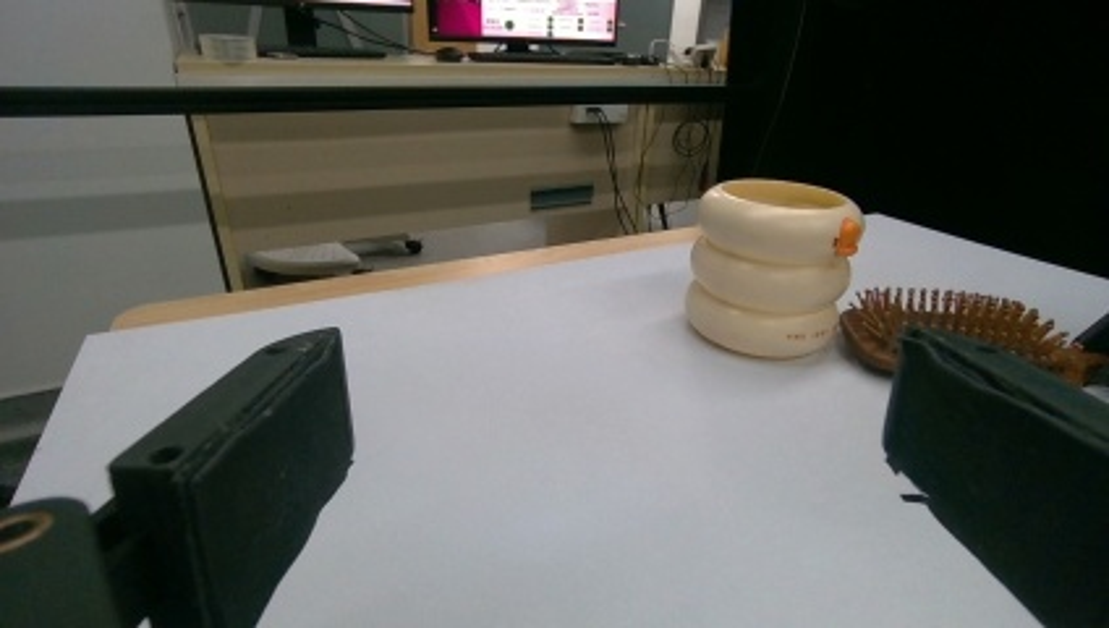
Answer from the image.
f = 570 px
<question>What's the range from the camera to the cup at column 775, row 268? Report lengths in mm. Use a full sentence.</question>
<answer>Measured from the camera, the cup at column 775, row 268 is 342 mm away.</answer>
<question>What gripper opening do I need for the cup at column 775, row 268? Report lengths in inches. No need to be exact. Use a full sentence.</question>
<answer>The cup at column 775, row 268 is roughly 4 in across.</answer>
